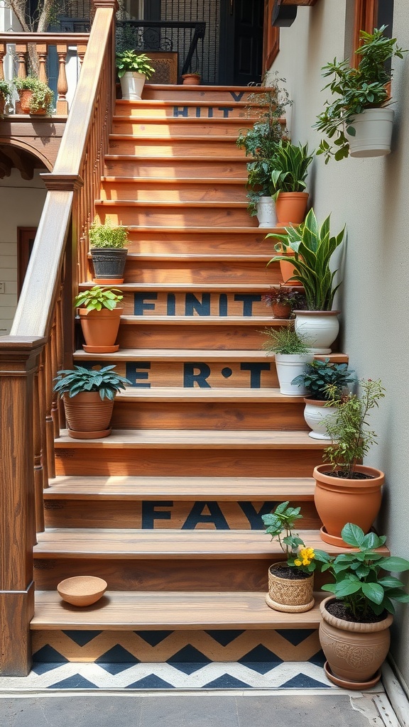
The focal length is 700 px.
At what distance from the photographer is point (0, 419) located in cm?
210

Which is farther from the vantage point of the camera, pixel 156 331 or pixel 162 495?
pixel 156 331

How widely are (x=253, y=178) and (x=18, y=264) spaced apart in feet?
13.1

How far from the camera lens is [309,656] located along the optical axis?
7.35ft

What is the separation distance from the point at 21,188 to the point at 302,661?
6342 mm

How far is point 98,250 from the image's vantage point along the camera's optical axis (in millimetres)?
3453

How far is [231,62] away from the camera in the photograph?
322 inches

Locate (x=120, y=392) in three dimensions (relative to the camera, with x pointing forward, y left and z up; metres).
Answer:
(2.90, 0.35, -0.12)

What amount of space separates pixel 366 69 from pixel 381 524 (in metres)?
1.54

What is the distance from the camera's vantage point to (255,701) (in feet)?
6.63

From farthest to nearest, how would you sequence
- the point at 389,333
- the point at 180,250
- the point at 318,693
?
the point at 180,250
the point at 389,333
the point at 318,693

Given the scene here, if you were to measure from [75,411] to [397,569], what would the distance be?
1352 millimetres

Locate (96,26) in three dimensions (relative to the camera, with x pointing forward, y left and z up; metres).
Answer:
(4.33, 0.67, 2.09)

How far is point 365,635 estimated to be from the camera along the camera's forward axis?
202 centimetres

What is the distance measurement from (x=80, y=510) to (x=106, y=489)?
12cm

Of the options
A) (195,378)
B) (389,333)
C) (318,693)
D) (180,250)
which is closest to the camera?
(318,693)

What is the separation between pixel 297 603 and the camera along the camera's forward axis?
2.25 metres

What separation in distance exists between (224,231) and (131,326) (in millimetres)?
911

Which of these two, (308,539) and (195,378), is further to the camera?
(195,378)

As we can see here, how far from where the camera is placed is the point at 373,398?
96.0 inches

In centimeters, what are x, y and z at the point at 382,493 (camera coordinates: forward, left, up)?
(243, -62, -45)

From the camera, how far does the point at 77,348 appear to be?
325cm

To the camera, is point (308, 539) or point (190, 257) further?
point (190, 257)
